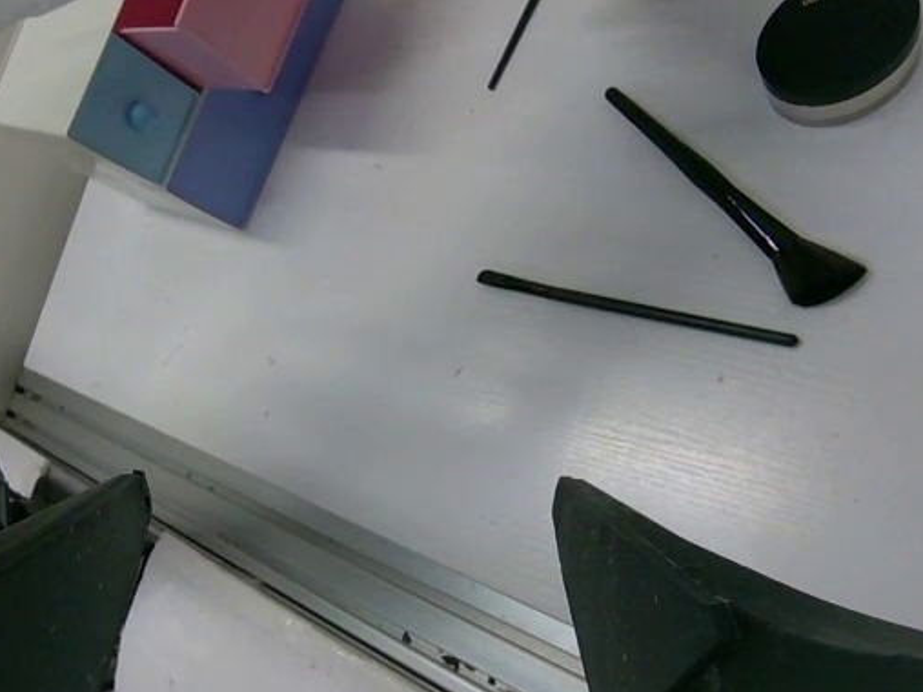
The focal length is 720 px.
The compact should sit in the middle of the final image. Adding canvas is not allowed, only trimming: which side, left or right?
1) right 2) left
2
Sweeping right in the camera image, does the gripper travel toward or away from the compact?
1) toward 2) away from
1
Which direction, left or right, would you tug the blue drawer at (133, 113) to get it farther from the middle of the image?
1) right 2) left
2
